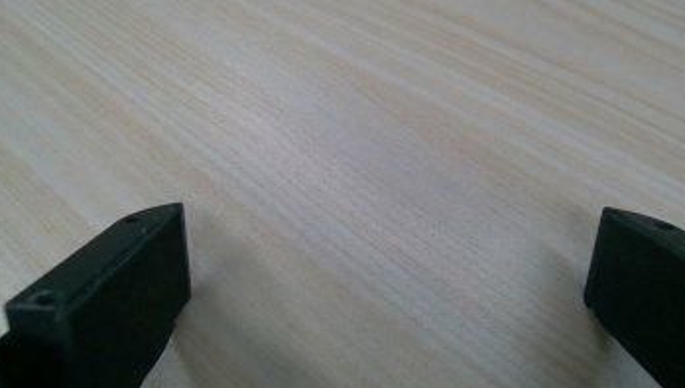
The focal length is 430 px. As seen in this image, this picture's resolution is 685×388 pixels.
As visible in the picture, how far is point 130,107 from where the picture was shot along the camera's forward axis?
12.4 cm

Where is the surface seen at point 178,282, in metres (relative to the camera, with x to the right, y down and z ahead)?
(-0.031, 0.017, 0.080)

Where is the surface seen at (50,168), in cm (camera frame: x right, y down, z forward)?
(-7.9, -0.7, 11.5)

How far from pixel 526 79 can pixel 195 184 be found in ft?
0.331

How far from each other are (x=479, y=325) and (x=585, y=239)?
1.43 inches

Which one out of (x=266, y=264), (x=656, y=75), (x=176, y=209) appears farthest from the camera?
(x=656, y=75)

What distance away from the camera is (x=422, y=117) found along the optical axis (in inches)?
4.81

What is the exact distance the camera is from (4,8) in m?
0.143

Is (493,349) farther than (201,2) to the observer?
No

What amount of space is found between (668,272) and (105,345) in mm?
84

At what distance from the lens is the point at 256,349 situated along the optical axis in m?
0.095

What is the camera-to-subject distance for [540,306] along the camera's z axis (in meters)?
0.099

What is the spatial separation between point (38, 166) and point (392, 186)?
0.096 metres

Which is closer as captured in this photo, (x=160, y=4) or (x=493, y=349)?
(x=493, y=349)

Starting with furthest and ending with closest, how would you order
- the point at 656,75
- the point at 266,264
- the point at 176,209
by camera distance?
the point at 656,75, the point at 266,264, the point at 176,209

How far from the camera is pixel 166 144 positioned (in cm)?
11.8

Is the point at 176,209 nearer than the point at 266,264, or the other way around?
the point at 176,209

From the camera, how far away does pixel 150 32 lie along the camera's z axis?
138 mm

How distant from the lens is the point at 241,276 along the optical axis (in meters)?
0.102

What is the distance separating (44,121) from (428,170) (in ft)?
0.361

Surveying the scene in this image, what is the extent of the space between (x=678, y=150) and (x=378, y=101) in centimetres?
8.4

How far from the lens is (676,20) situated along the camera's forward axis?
13.9cm

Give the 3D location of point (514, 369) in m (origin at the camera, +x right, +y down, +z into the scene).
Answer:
(0.037, 0.038, 0.092)
